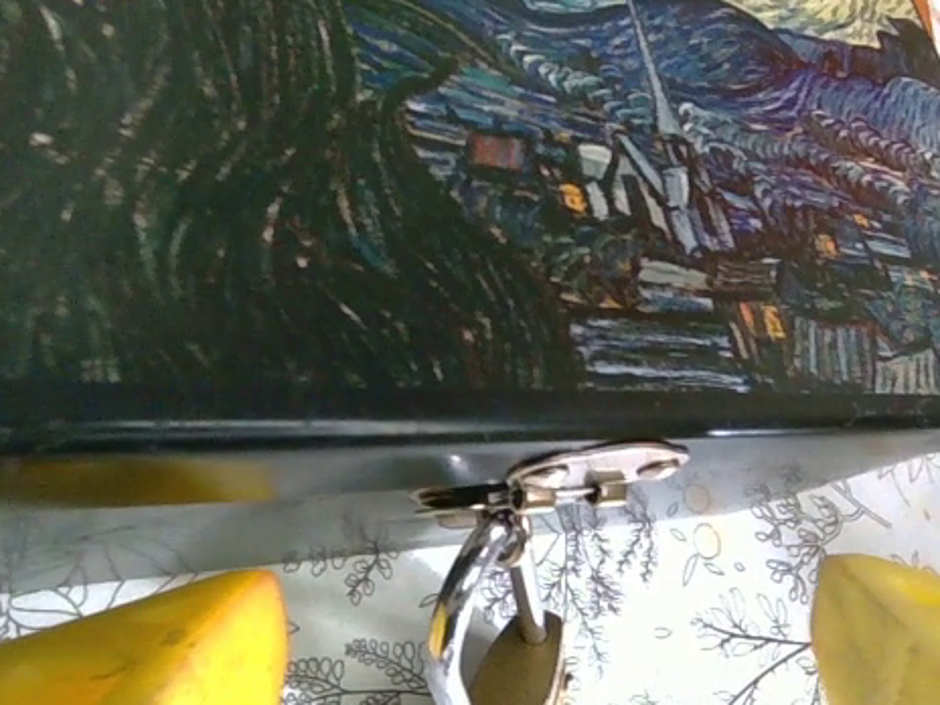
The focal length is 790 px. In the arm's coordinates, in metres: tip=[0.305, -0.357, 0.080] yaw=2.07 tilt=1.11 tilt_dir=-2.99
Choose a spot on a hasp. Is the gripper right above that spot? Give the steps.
Hasp: at (558, 479)
Going straight down, the gripper lands at: (349, 663)
Gap right in the picture: about -0.009 m (as if seen from straight overhead; perspective puts the point's pixel right of the landing spot)
Gap up in the picture: about 0.010 m
Picture right, in the arm's axes = (cos(yaw), sin(yaw)) = (cos(2.07), sin(2.07)) = (-0.479, 0.878)
Picture up, in the arm's axes = (-sin(yaw), cos(yaw)) = (-0.878, -0.479)
Move = gap right * picture right + gap up * picture up = -0.009 * (-0.479, 0.878) + 0.010 * (-0.878, -0.479) = (-0.004, -0.013) m
New position = tip + move = (0.305, -0.357) + (-0.004, -0.013) = (0.301, -0.370) m
Distance to move = sqrt((-0.004)^2 + (-0.013)^2) = 0.014 m
Lined up (within 0.02 m)? 0.014 < 0.02, so yes
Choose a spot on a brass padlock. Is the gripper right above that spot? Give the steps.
Brass padlock: at (503, 703)
Going straight down, the gripper lands at: (349, 663)
Gap right in the picture: about 0.017 m
Gap up in the picture: about -0.007 m
Picture right, in the arm's axes = (cos(yaw), sin(yaw)) = (cos(2.07), sin(2.07)) = (-0.479, 0.878)
Picture up, in the arm's axes = (-sin(yaw), cos(yaw)) = (-0.878, -0.479)
Move = gap right * picture right + gap up * picture up = 0.017 * (-0.479, 0.878) + (-0.007) * (-0.878, -0.479) = (-0.002, 0.018) m
New position = tip + move = (0.305, -0.357) + (-0.002, 0.018) = (0.303, -0.339) m
Distance to move = sqrt((-0.002)^2 + 0.018^2) = 0.018 m
Lined up (within 0.02 m)? 0.018 < 0.02, so yes
